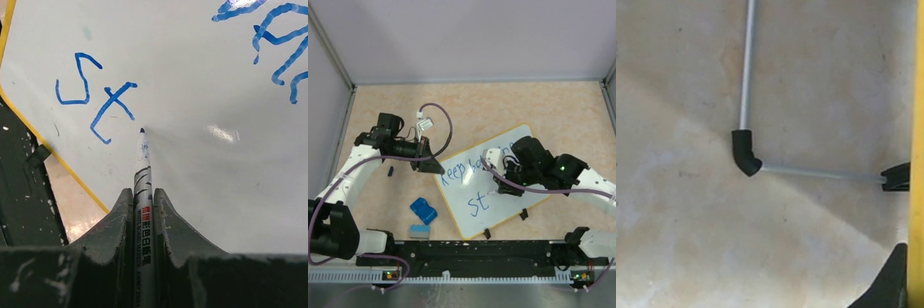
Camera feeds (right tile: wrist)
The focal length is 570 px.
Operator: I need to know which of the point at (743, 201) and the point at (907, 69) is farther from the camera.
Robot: The point at (907, 69)
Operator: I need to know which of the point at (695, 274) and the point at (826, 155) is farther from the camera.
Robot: The point at (826, 155)
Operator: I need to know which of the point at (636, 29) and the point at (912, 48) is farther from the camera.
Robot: The point at (912, 48)
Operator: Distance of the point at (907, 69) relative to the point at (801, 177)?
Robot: 11.9 centimetres
